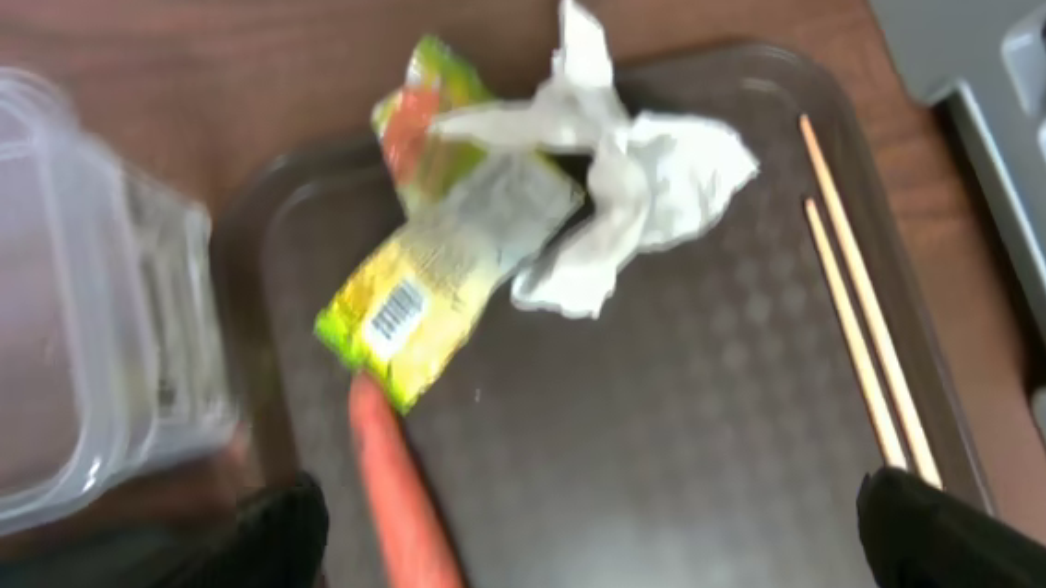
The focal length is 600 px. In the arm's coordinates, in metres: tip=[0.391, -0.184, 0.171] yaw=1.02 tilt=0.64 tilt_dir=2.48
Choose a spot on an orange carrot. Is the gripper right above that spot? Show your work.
Orange carrot: pixel (408, 507)
Spot straight below the gripper: (558, 432)
Gap right in the picture: about -0.059 m
Gap up in the picture: about -0.028 m
Picture right, in the arm's axes = (cos(yaw), sin(yaw)) = (cos(1.02), sin(1.02)) = (0.523, 0.852)
Picture up, in the arm's axes = (-sin(yaw), cos(yaw)) = (-0.852, 0.523)
Move = gap right * picture right + gap up * picture up = -0.059 * (0.523, 0.852) + (-0.028) * (-0.852, 0.523) = (-0.007, -0.065) m
Goal = tip + move = (0.391, -0.184) + (-0.007, -0.065) = (0.384, -0.249) m
Length of the move = sqrt((-0.007)^2 + (-0.065)^2) = 0.065 m
Lined up (within 0.02 m)? 0.065 >= 0.02, so no
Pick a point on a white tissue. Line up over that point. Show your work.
White tissue: pixel (635, 196)
Spot straight below the gripper: (558, 432)
Gap right in the picture: about 0.025 m
Gap up in the picture: about 0.089 m
Picture right, in the arm's axes = (cos(yaw), sin(yaw)) = (cos(1.02), sin(1.02)) = (0.523, 0.852)
Picture up, in the arm's axes = (-sin(yaw), cos(yaw)) = (-0.852, 0.523)
Move = gap right * picture right + gap up * picture up = 0.025 * (0.523, 0.852) + 0.089 * (-0.852, 0.523) = (-0.063, 0.068) m
Goal = tip + move = (0.391, -0.184) + (-0.063, 0.068) = (0.328, -0.116) m
Length of the move = sqrt((-0.063)^2 + 0.068^2) = 0.093 m
Lined up before the move (within 0.02 m)? 0.093 >= 0.02, so no
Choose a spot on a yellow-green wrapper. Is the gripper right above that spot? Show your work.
Yellow-green wrapper: pixel (443, 258)
Spot straight below the gripper: (558, 432)
Gap right in the picture: about -0.050 m
Gap up in the picture: about 0.072 m
Picture right, in the arm's axes = (cos(yaw), sin(yaw)) = (cos(1.02), sin(1.02)) = (0.523, 0.852)
Picture up, in the arm's axes = (-sin(yaw), cos(yaw)) = (-0.852, 0.523)
Move = gap right * picture right + gap up * picture up = -0.050 * (0.523, 0.852) + 0.072 * (-0.852, 0.523) = (-0.087, -0.005) m
Goal = tip + move = (0.391, -0.184) + (-0.087, -0.005) = (0.304, -0.189) m
Length of the move = sqrt((-0.087)^2 + (-0.005)^2) = 0.087 m
Lined up (within 0.02 m)? 0.087 >= 0.02, so no
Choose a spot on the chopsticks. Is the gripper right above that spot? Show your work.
Chopsticks: pixel (855, 327)
Spot straight below the gripper: (558, 432)
Gap right in the picture: about 0.138 m
Gap up in the picture: about 0.049 m
Picture right, in the arm's axes = (cos(yaw), sin(yaw)) = (cos(1.02), sin(1.02)) = (0.523, 0.852)
Picture up, in the arm's axes = (-sin(yaw), cos(yaw)) = (-0.852, 0.523)
Move = gap right * picture right + gap up * picture up = 0.138 * (0.523, 0.852) + 0.049 * (-0.852, 0.523) = (0.030, 0.143) m
Goal = tip + move = (0.391, -0.184) + (0.030, 0.143) = (0.421, -0.041) m
Length of the move = sqrt(0.030^2 + 0.143^2) = 0.146 m
Lined up (within 0.02 m)? 0.146 >= 0.02, so no
